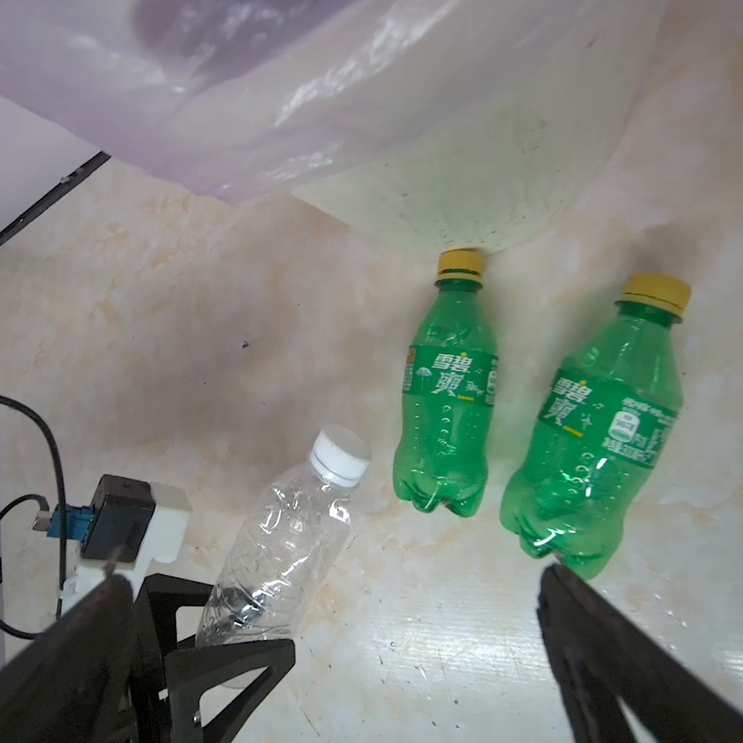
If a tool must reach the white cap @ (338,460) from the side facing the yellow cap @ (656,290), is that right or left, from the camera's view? Right
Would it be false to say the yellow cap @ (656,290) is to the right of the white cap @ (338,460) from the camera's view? No
